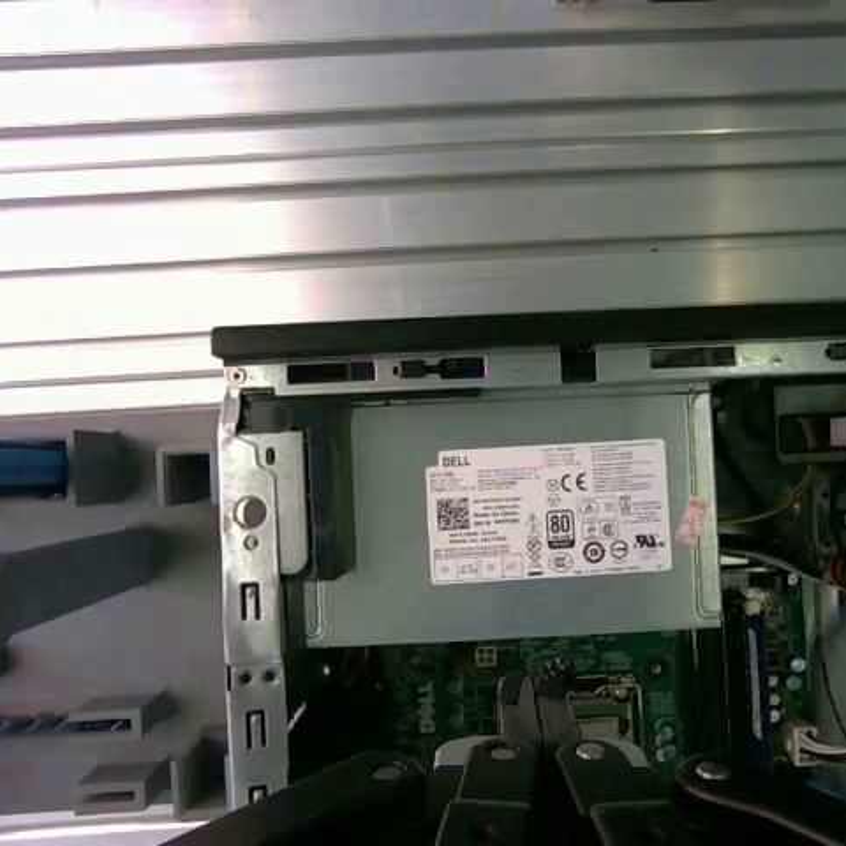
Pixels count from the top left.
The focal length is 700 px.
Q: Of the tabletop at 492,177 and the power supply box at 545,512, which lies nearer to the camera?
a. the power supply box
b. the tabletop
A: a
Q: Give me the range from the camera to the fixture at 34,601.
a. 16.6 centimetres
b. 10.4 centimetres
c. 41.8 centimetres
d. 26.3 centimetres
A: d
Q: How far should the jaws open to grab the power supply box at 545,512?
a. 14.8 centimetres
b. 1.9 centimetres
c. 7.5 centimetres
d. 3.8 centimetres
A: c
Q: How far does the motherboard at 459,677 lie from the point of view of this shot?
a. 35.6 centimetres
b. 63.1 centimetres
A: a
